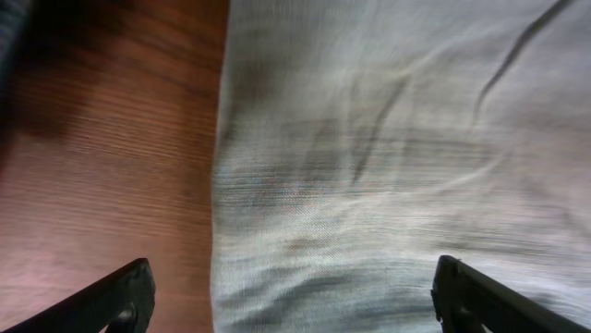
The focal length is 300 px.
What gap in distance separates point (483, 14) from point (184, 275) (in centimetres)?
20.2

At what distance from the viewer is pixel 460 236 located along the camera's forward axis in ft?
0.592

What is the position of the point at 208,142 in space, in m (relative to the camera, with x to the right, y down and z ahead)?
(-0.041, -0.011, 0.139)

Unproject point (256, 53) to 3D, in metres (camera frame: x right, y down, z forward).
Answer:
(-0.018, -0.051, 0.134)

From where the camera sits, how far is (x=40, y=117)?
0.122 m

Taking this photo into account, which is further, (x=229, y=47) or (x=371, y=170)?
(x=371, y=170)

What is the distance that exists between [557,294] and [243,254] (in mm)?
222

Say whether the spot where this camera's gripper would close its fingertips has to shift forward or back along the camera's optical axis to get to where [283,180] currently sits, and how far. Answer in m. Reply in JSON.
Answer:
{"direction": "forward", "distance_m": 0.055}

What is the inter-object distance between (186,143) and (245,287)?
0.081 meters

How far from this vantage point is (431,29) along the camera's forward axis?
0.148 meters

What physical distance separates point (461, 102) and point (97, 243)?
196mm

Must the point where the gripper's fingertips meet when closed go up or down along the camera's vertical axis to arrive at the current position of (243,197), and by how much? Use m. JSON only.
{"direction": "up", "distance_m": 0.019}

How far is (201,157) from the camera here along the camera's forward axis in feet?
0.457

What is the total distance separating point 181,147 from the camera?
0.448 feet

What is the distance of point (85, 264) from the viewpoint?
14.0 cm

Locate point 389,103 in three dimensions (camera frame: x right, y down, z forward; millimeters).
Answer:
(47, -33, 152)

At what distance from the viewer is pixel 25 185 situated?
127 mm

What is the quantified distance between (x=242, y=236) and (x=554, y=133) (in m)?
0.193

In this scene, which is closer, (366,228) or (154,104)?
(154,104)

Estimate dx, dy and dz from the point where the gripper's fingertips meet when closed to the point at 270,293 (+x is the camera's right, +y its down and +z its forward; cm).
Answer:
(-1.4, 3.5, 6.8)

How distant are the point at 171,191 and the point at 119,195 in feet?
0.074

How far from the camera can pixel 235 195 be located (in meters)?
0.147

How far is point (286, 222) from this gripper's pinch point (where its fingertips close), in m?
0.061

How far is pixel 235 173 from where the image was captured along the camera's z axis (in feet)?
0.474
